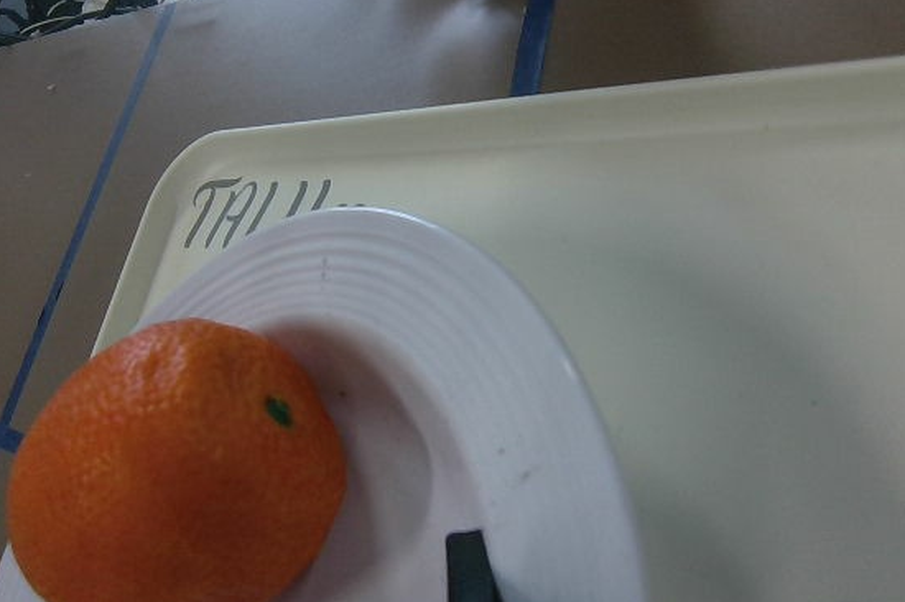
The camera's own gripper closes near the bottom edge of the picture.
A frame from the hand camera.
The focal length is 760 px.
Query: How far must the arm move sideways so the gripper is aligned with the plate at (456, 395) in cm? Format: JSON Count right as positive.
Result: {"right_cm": -1.0}
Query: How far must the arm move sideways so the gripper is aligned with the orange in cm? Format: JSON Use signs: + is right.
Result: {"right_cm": -6.7}
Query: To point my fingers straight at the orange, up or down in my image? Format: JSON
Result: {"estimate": "up"}
